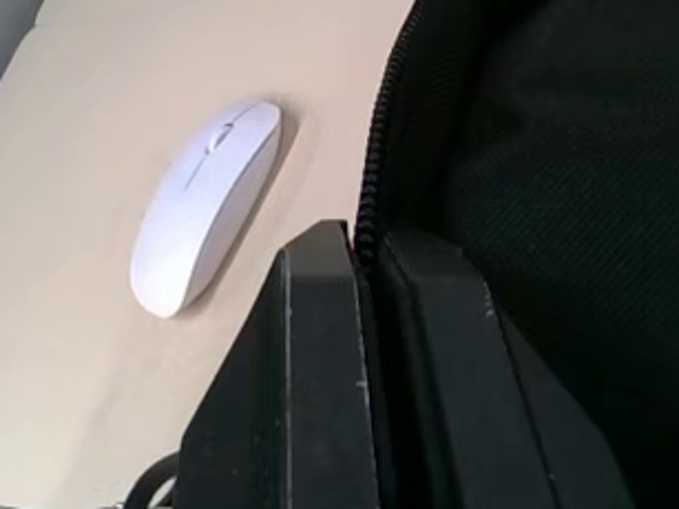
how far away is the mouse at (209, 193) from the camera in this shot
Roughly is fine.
Close to 40 cm.

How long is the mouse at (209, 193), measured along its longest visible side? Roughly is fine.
About 11 cm.

